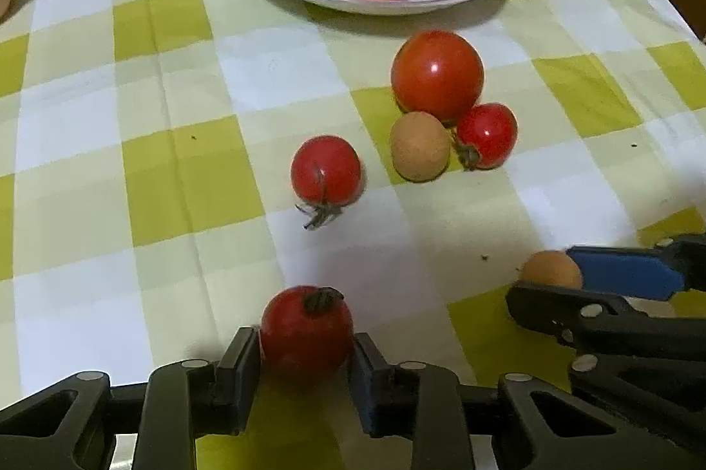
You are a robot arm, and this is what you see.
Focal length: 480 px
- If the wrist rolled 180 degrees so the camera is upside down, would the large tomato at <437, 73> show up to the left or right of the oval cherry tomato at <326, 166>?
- left
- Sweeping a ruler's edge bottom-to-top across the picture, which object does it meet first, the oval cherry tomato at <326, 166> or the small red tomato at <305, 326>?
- the small red tomato
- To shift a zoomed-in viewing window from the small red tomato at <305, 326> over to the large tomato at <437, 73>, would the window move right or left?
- right
